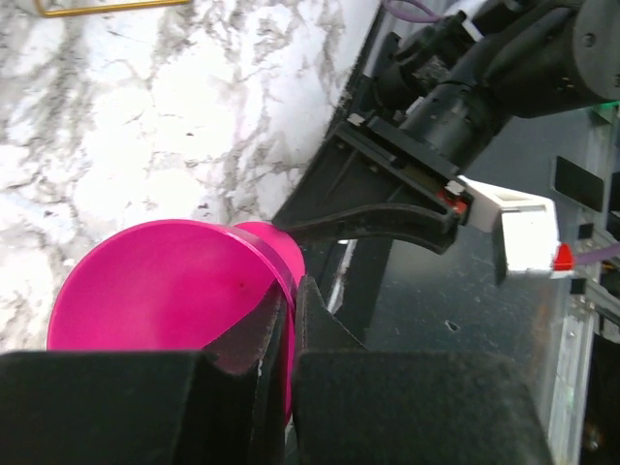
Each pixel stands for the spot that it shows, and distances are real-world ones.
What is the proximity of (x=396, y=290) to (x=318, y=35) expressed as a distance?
0.35 metres

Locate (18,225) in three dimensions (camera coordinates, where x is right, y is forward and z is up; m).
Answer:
(-0.255, 0.325, 0.010)

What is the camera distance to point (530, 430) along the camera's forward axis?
3.0cm

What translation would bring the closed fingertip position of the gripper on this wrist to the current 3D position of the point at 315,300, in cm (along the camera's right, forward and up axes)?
(0.7, -3.4, 0.0)

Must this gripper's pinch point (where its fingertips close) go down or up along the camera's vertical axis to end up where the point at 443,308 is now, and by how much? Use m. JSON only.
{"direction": "down", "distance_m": 0.081}

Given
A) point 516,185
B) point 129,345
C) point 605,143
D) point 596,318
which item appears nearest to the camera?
point 129,345

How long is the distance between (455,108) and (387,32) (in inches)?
14.68

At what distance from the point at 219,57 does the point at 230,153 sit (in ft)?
0.37

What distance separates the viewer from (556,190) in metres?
0.69

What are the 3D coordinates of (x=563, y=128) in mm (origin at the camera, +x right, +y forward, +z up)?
(483, 725, 210)

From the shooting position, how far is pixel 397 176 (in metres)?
0.23

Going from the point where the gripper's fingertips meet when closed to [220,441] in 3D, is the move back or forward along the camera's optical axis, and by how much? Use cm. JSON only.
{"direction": "back", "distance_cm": 10.4}

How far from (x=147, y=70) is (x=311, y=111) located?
19.1cm

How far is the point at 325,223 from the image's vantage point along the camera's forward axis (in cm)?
25.9

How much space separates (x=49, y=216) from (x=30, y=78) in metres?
0.13

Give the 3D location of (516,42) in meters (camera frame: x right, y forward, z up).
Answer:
(0.118, 0.217, 0.113)

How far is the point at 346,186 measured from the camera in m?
0.26

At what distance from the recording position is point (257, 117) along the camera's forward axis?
0.44m

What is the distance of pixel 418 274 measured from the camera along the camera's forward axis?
0.52m

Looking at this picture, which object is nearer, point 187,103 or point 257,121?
point 187,103

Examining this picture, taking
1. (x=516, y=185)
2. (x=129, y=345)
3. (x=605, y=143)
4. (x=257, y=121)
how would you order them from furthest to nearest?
(x=605, y=143) > (x=516, y=185) > (x=257, y=121) > (x=129, y=345)

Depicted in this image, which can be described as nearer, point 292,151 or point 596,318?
point 292,151

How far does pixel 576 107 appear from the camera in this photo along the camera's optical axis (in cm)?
20.2

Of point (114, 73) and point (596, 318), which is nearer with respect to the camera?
point (114, 73)

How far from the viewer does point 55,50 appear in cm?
35.6

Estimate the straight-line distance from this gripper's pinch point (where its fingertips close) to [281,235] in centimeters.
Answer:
13.1

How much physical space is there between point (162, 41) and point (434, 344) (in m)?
0.49
